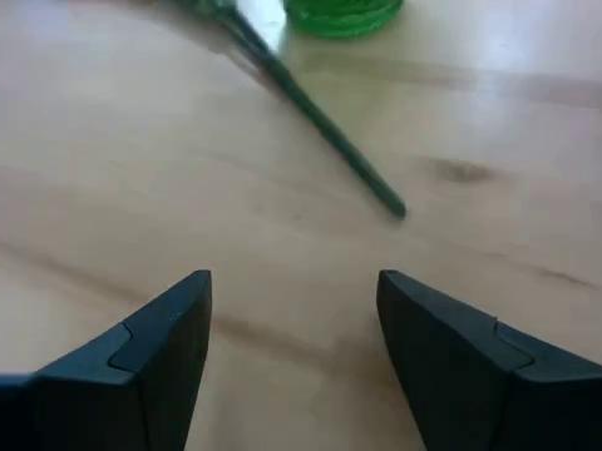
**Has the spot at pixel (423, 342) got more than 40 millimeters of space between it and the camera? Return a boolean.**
true

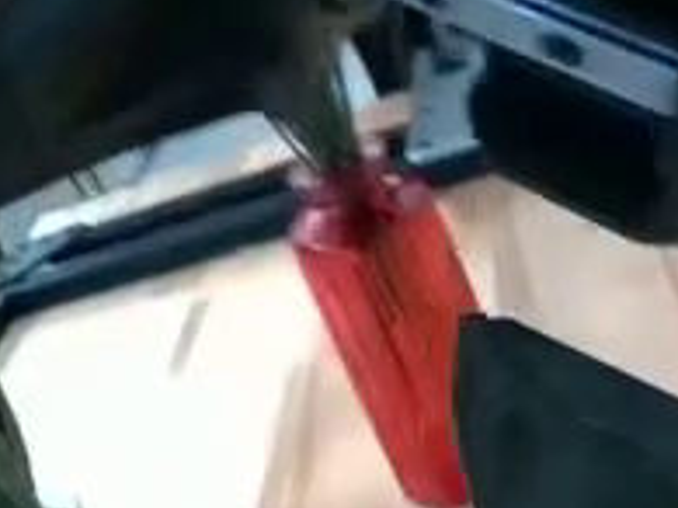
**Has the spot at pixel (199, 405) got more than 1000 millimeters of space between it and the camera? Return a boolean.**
false

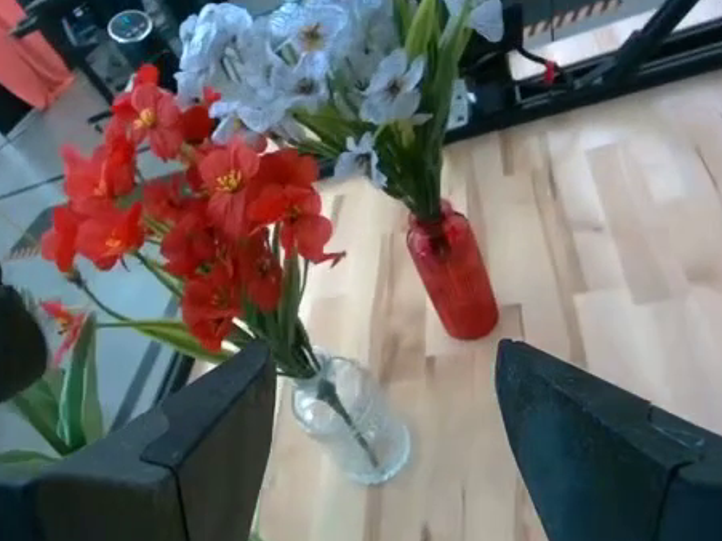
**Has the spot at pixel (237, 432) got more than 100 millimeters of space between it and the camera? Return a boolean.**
false

